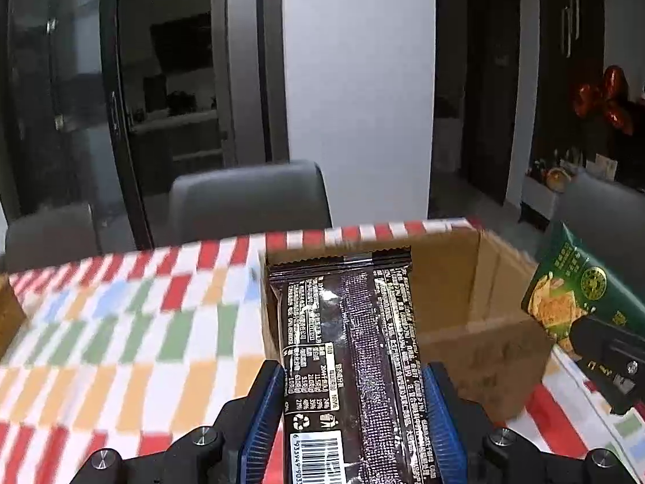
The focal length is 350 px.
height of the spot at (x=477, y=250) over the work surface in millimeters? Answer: 126
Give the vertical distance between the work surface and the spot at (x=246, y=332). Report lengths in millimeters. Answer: 0
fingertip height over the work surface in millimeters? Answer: 198
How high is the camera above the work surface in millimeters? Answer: 298
